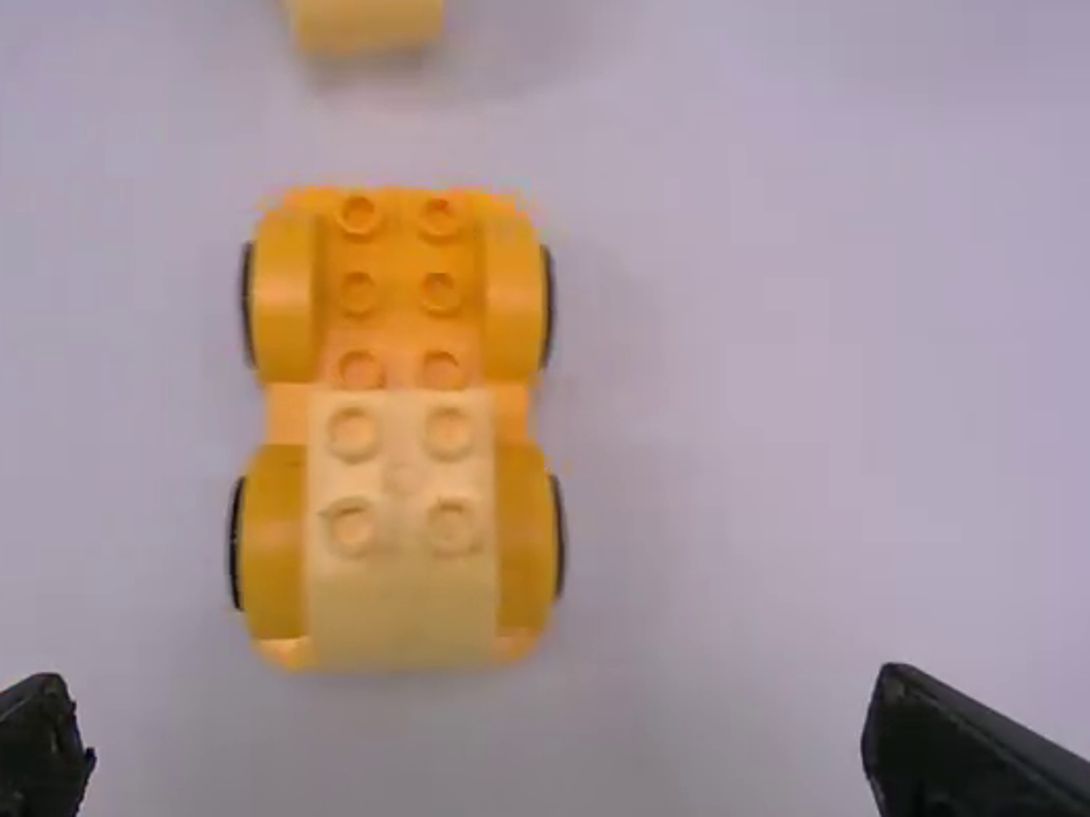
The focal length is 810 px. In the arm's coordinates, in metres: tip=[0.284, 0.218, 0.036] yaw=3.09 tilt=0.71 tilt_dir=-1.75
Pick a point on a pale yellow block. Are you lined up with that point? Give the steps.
Pale yellow block: at (402, 534)
Where the gripper would land if it went straight down: (438, 677)
Error right in the image ≈ -0.007 m
Error up in the image ≈ 0.026 m
Image right, in the arm's axes = (cos(yaw), sin(yaw)) = (cos(3.09), sin(3.09)) = (-0.999, 0.052)
Image up, in the arm's axes = (-sin(yaw), cos(yaw)) = (-0.052, -0.999)
Move = error right * image right + error up * image up = -0.007 * (-0.999, 0.052) + 0.026 * (-0.052, -0.999) = (0.006, -0.026) m
New position = tip + move = (0.284, 0.218) + (0.006, -0.026) = (0.290, 0.192) m
Length of the move = sqrt(0.006^2 + (-0.026)^2) = 0.027 m
Lined up (within 0.02 m)? 0.027 >= 0.02, so no
